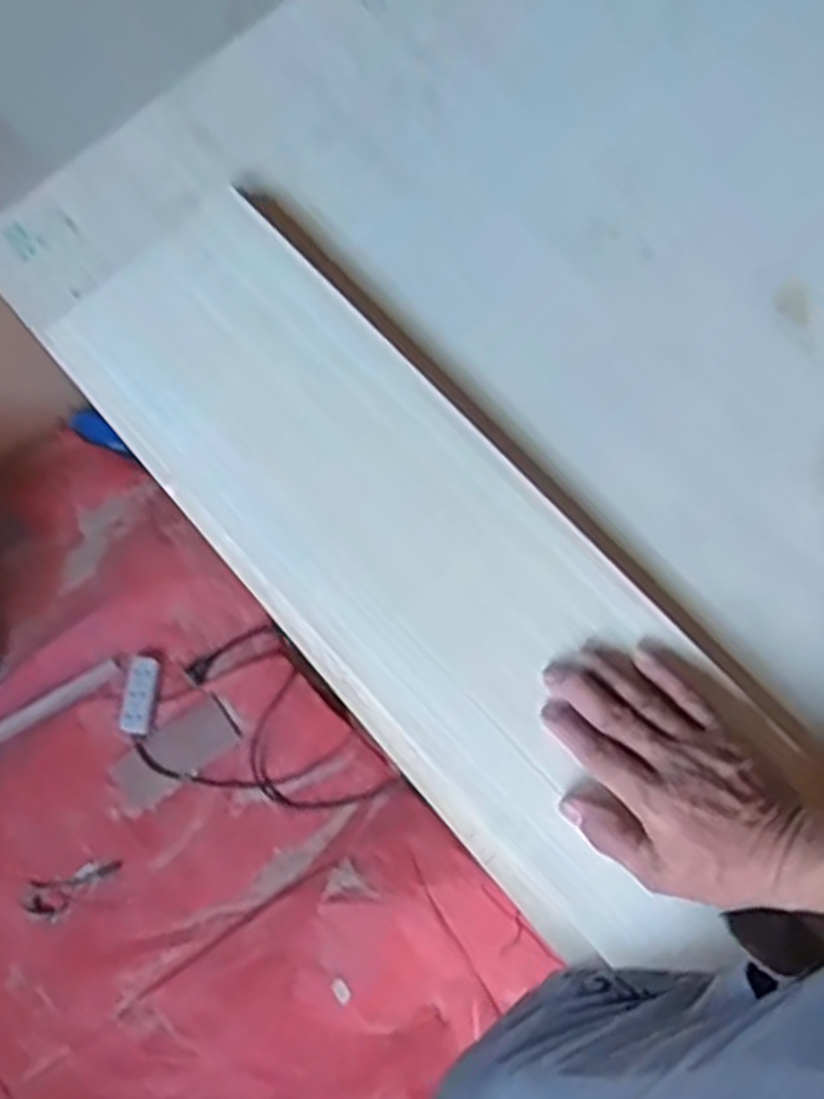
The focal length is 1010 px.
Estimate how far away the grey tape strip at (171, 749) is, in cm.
150.0
